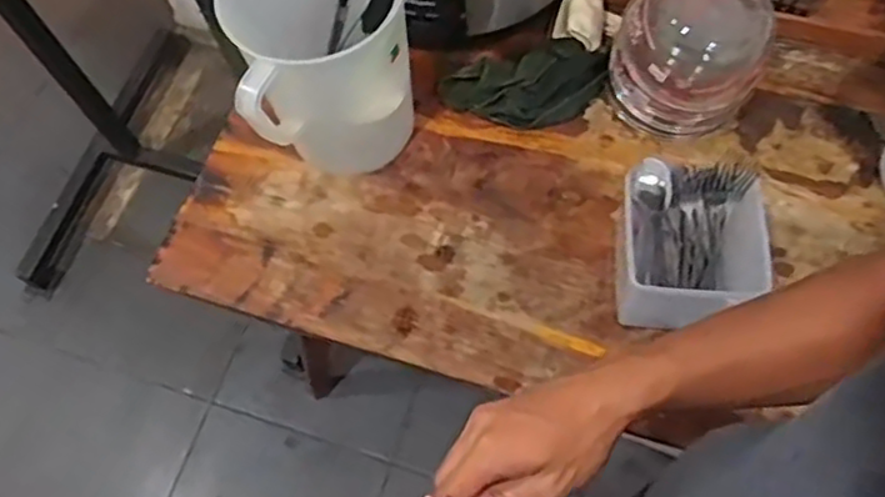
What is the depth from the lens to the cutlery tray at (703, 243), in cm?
83.4
